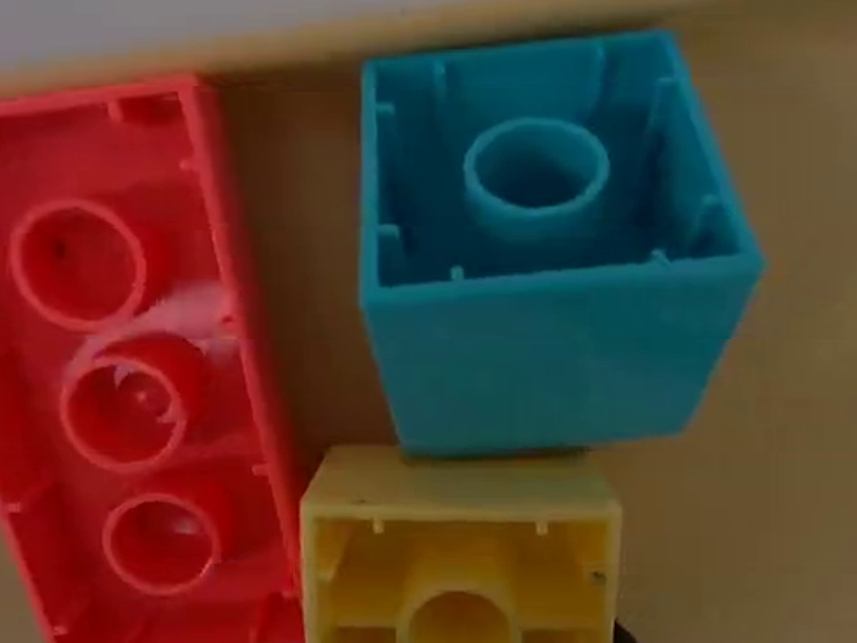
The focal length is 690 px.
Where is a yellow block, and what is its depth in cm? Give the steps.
Location: (460, 487)
Opposite edges: (306, 631), (613, 631)
Span in the image = 613 − 306 = 307 px
Physical span ≈ 3.1 cm
Distance = focal length × physical span ÷ span in the image = 690 × 3.1 ÷ 307 = 7.0 cm
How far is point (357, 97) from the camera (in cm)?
8.2
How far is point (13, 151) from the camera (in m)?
0.079
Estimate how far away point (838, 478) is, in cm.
9.3
